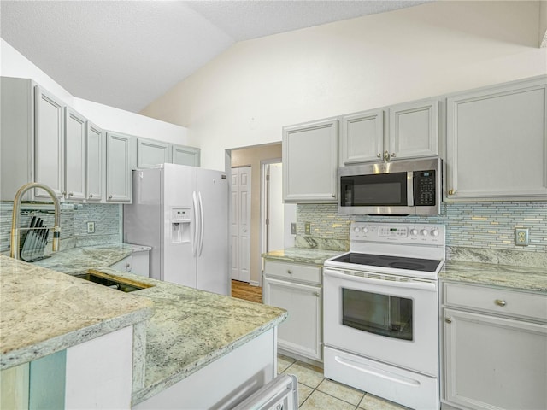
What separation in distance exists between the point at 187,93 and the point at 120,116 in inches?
40.4

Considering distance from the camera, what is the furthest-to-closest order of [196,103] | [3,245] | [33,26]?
[196,103]
[33,26]
[3,245]

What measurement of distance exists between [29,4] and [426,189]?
3.35 metres

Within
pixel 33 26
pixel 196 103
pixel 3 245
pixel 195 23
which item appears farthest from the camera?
pixel 196 103

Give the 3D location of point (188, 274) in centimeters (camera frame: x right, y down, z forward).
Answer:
(-89, 73, 307)

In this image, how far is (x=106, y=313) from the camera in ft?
1.69

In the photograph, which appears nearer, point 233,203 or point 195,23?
point 195,23

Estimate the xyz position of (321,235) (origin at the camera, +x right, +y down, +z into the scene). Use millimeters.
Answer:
(480, 302, 2926)

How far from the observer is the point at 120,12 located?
2.74 metres

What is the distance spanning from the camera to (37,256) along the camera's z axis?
6.83 ft

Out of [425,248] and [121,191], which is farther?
[121,191]

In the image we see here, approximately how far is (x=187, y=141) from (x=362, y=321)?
3251 millimetres

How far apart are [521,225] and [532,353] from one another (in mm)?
842

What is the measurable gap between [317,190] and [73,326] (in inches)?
89.2

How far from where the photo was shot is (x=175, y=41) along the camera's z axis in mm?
3357

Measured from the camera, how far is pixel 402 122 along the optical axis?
86.2 inches

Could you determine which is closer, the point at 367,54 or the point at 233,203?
the point at 367,54

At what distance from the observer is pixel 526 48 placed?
2051 millimetres

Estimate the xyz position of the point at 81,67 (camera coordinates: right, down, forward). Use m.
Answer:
(-2.05, -1.48, 3.15)

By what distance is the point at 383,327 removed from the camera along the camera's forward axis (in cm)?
196

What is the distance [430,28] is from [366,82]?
0.61 meters

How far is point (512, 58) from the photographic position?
2.09 meters

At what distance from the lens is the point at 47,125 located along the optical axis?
193cm
